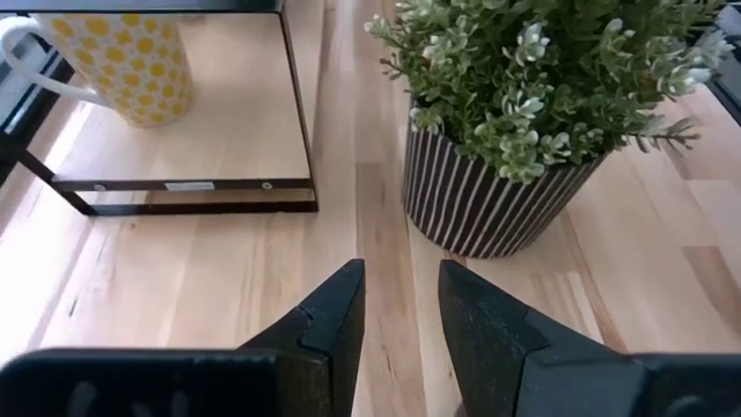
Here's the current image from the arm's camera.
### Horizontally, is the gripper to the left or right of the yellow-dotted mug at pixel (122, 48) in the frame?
right

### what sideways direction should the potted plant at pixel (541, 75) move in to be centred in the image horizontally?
left

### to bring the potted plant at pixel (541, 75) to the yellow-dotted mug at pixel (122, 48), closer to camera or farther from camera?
farther

